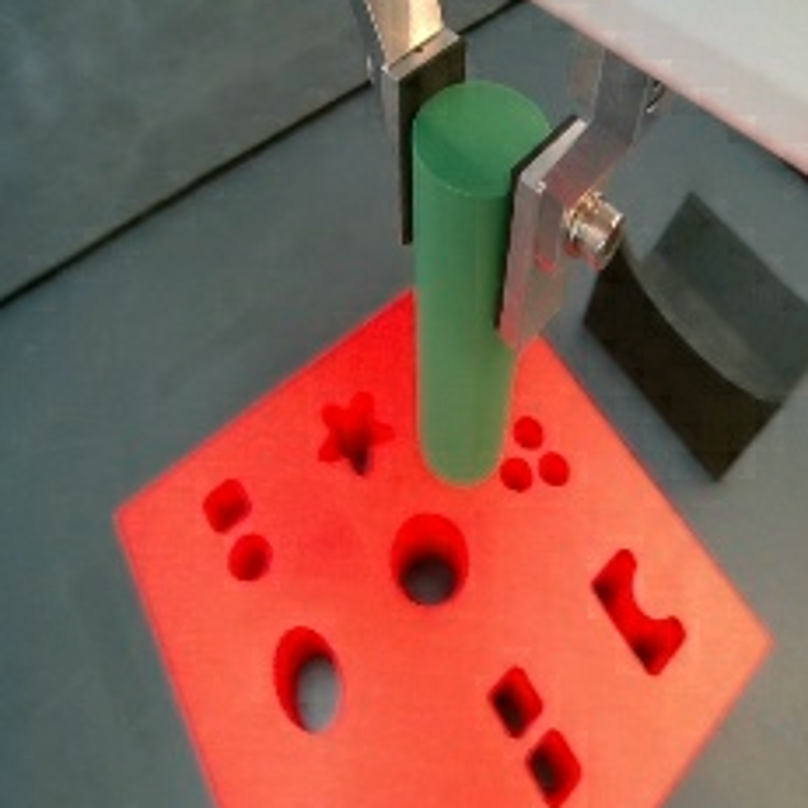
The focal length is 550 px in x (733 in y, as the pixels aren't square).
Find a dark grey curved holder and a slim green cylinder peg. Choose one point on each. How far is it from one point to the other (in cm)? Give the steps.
Dark grey curved holder: at (680, 327), depth ≈ 32.0 cm
Slim green cylinder peg: at (470, 138), depth ≈ 12.6 cm
Difference across the image ≈ 13.7 cm
Depth difference = 32.0 - 12.6 = 19.4 cm
Distance = sqrt(difference across the image^2 + depth difference^2) = sqrt(13.7^2 + 19.4^2) = 23.7 cm
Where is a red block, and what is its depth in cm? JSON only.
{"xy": [582, 648], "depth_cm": 25.1}
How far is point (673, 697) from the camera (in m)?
0.244
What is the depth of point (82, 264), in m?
0.394
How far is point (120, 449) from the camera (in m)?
0.338
